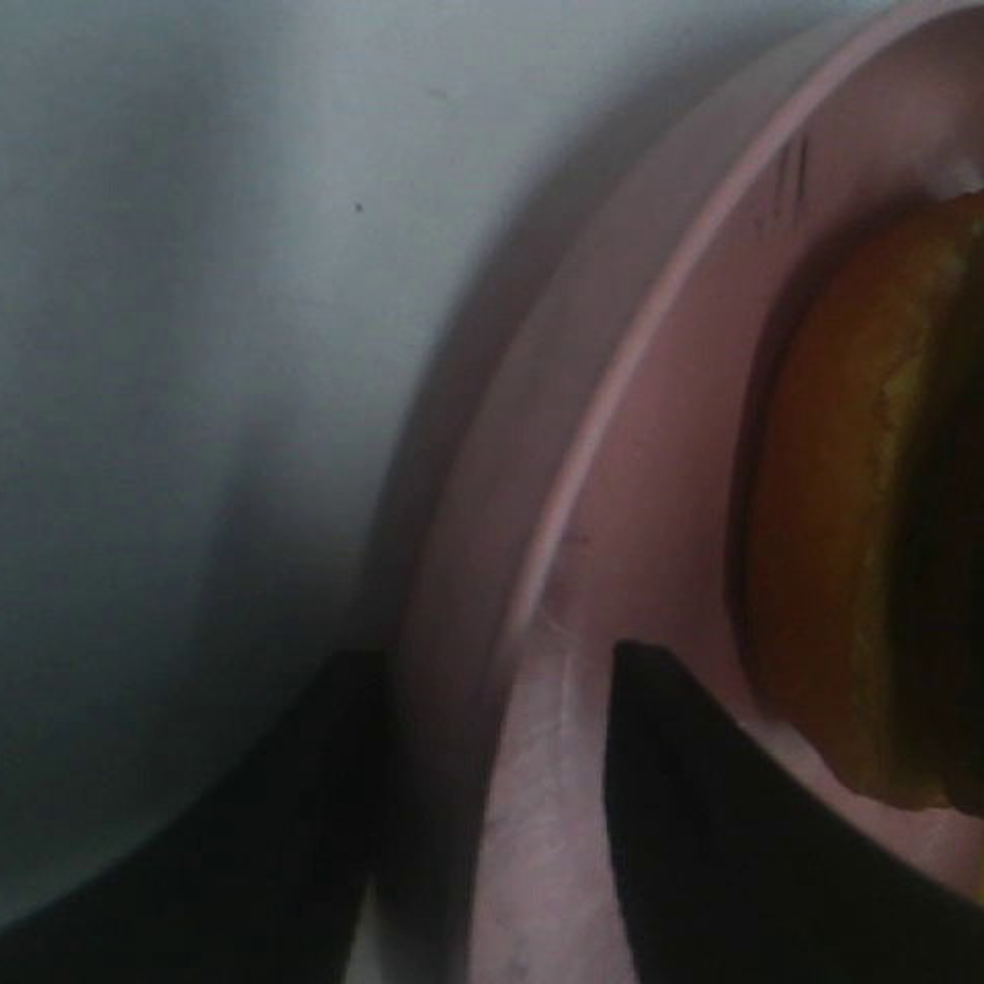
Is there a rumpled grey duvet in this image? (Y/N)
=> N
